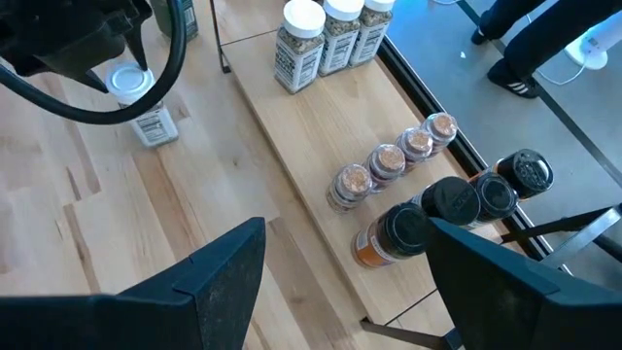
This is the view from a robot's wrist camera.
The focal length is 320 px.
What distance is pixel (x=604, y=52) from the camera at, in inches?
74.0 in.
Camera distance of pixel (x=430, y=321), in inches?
14.8 in.
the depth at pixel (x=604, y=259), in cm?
136.1 cm.
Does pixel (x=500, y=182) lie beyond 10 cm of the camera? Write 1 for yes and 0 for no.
1
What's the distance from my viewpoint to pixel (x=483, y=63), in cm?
170.4 cm.
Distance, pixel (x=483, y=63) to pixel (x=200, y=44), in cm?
169.1 cm.
